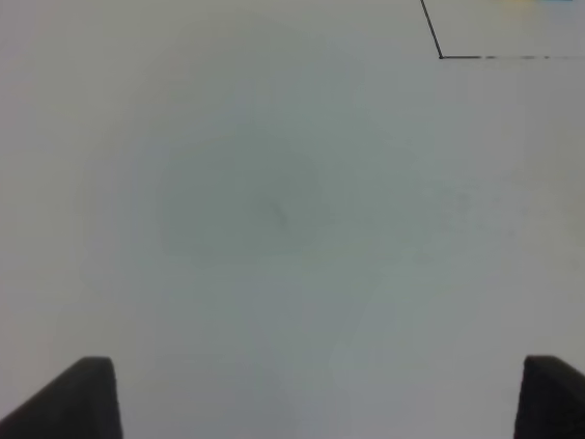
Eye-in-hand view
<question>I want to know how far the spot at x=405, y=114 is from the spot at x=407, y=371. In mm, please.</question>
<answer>204mm</answer>
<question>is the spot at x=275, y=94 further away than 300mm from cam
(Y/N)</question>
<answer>Y</answer>
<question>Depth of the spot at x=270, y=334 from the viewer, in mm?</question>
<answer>373mm</answer>
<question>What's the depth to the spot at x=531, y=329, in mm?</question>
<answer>386mm</answer>
